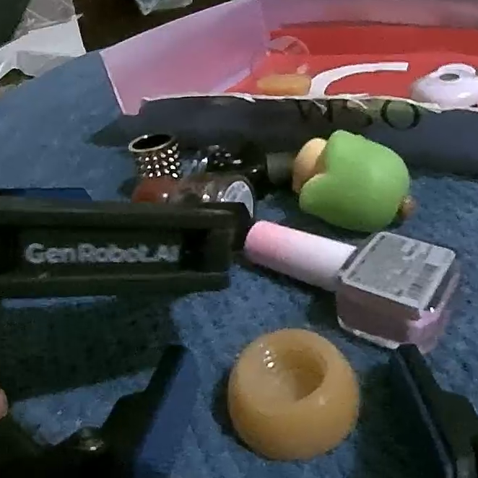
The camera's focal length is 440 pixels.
Would pulling the pink nail polish bottle located at <391, 287> to the right bring it closer to the centre of the photo?
a. yes
b. no
b.
Suppose the gripper picks items starting from the bottom of the frame and working up. Which of the pink nail polish bottle located at <391, 287> or the green toy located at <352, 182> does it pick first?
a. the pink nail polish bottle
b. the green toy
a.
If a horizontal line sweeps down the photo from its top edge, which would it touch first, the pink nail polish bottle located at <391, 287> or the green toy?
a. the green toy
b. the pink nail polish bottle
a.
To move the green toy toward the middle of the image, do I slide it right or left?
a. left
b. right
a.
In a selfie-style mirrored version of this photo, is the pink nail polish bottle located at <391, 287> on the left side?
a. yes
b. no
a.
